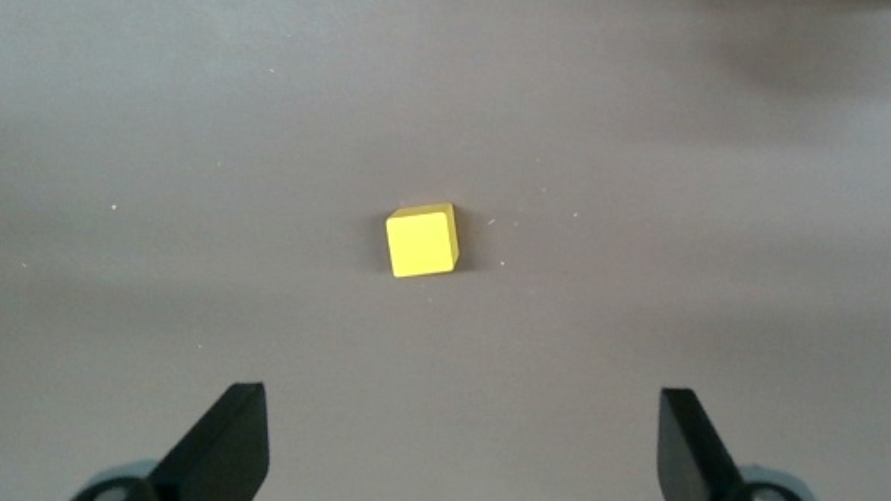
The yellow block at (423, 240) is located 378 mm from the end effector's fingertips.
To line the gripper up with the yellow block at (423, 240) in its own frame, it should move 58 mm to the left and 47 mm down.
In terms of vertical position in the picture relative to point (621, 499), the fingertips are further up.
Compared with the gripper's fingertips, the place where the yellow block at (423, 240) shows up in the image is higher.
